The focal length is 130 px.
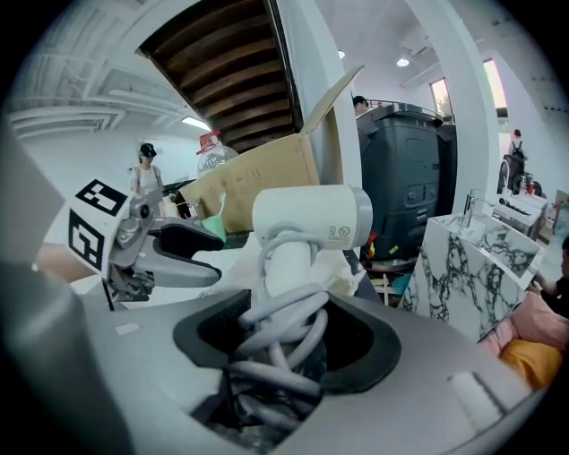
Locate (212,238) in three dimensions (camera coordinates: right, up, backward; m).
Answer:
(-0.109, -0.017, -0.192)

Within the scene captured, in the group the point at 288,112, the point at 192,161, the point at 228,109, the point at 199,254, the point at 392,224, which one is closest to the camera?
the point at 199,254

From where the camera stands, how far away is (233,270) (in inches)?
10.97

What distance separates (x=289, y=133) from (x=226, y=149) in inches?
74.50

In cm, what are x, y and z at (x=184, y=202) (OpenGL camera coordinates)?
(-42.9, 10.4, -49.7)

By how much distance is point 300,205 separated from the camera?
12.2cm

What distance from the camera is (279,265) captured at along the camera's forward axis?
0.104 m

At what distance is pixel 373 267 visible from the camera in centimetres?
77.2

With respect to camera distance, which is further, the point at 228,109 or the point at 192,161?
the point at 192,161

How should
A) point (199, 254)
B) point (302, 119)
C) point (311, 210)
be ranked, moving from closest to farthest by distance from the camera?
1. point (311, 210)
2. point (199, 254)
3. point (302, 119)

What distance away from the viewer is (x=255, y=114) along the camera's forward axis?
5.062 feet

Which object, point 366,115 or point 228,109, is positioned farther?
point 228,109

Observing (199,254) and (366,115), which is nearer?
(199,254)

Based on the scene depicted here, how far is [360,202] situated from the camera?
4.58 inches

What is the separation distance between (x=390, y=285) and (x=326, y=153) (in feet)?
2.970

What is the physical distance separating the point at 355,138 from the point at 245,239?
626mm

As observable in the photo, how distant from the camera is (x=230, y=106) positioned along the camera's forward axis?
1.343 metres

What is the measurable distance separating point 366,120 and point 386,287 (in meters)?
0.984

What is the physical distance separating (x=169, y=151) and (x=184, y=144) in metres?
0.483

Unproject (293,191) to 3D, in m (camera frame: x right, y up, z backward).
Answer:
(0.009, 0.036, -0.130)

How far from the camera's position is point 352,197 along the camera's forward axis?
11.8cm

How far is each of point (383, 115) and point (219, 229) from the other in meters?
0.914

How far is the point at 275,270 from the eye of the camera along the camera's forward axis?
4.04 inches
